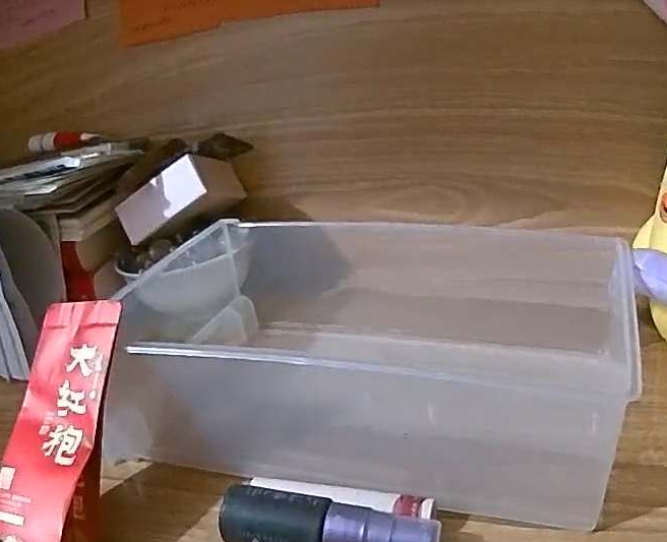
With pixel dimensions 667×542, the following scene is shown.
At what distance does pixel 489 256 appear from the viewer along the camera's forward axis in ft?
1.179

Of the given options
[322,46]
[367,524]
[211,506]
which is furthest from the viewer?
[322,46]

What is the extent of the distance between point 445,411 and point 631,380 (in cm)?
7.0

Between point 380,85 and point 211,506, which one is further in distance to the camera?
point 380,85

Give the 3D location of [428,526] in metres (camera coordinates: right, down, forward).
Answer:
(0.036, 0.097, 0.224)

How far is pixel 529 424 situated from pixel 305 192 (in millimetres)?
313

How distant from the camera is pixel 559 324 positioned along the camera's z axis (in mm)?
358

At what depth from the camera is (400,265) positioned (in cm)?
38.4

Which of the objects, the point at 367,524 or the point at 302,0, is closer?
the point at 367,524

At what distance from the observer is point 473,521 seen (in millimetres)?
245

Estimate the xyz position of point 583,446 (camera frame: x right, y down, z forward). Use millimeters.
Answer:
(92, 62, 212)

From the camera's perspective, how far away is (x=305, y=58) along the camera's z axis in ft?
1.482

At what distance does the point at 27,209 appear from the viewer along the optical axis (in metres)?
0.407

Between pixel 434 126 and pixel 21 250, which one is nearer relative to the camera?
pixel 21 250

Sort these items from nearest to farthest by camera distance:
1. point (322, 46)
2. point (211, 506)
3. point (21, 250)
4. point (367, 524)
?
1. point (367, 524)
2. point (211, 506)
3. point (21, 250)
4. point (322, 46)

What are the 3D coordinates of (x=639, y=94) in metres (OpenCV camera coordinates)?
(0.204, -0.134, 0.391)

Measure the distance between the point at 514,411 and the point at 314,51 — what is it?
1.069 feet

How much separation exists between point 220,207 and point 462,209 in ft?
0.589

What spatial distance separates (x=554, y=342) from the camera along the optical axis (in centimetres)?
36.3

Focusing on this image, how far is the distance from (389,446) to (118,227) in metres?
0.309

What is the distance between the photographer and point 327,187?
0.484 m

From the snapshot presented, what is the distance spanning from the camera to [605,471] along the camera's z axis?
21.4 centimetres

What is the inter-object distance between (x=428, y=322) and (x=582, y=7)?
0.244 meters
